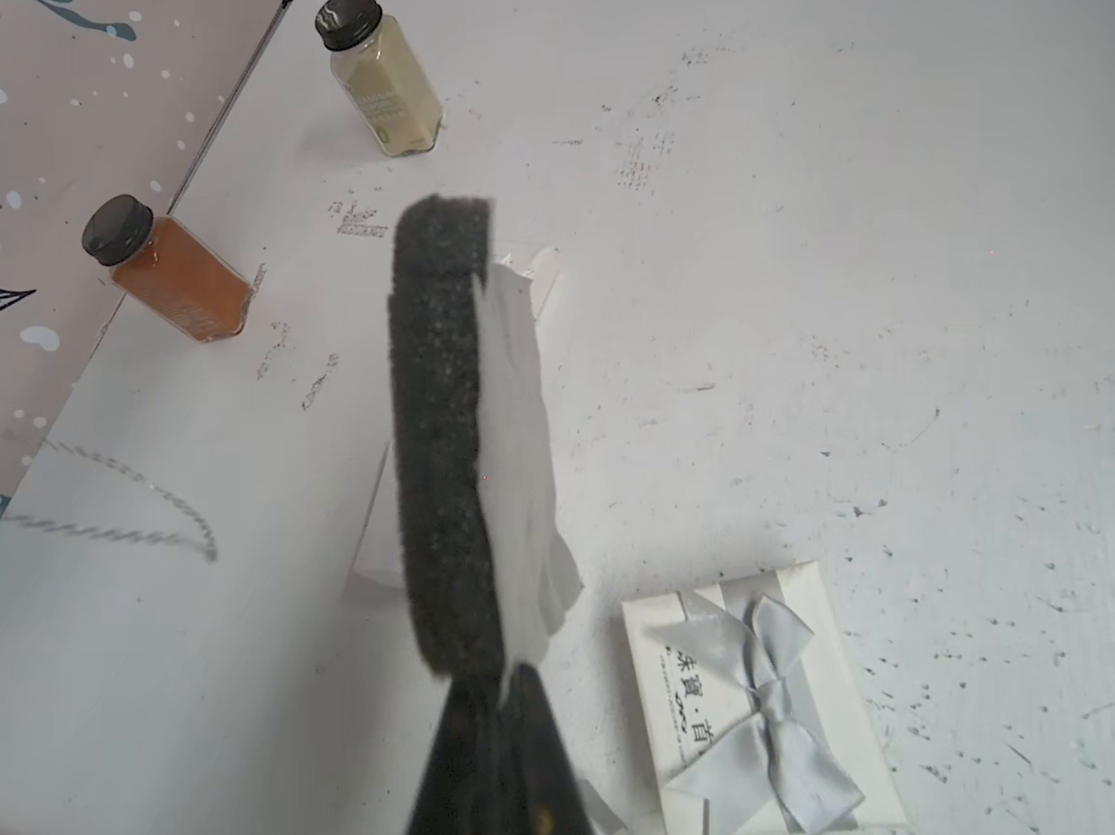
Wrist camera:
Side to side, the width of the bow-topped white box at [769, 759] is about 70 mm.
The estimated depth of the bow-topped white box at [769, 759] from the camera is 204 mm.
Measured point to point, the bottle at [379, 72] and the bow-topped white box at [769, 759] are 397 mm apart.
